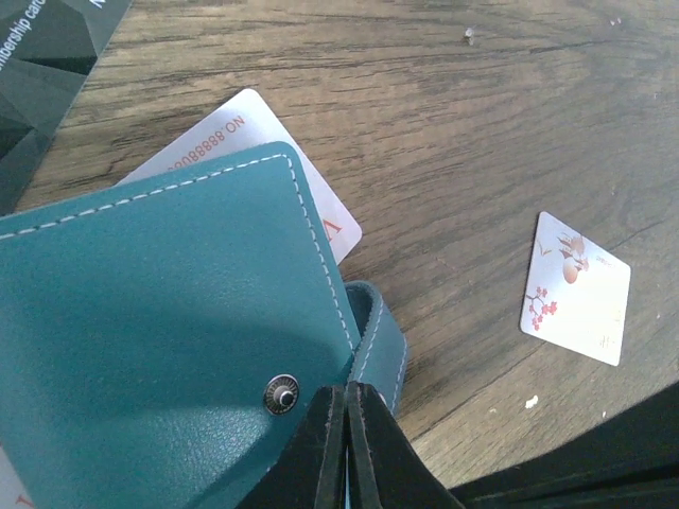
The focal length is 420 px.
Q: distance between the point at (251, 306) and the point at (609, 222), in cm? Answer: My estimate is 20.4 cm.
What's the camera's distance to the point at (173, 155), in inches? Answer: The camera is 4.0 in from the point at (173, 155).
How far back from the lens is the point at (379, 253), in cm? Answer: It's 13.5 cm away.
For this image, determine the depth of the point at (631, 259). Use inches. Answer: Close to 8.9 in.
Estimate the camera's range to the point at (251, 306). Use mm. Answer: 88 mm.
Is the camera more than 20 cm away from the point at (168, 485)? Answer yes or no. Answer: no
